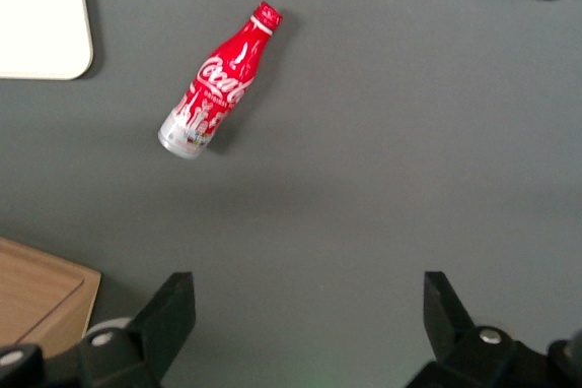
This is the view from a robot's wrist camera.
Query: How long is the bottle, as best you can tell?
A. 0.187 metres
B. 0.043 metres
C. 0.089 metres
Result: A
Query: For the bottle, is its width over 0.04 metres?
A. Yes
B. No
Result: A
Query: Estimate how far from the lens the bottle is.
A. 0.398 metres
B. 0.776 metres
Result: A
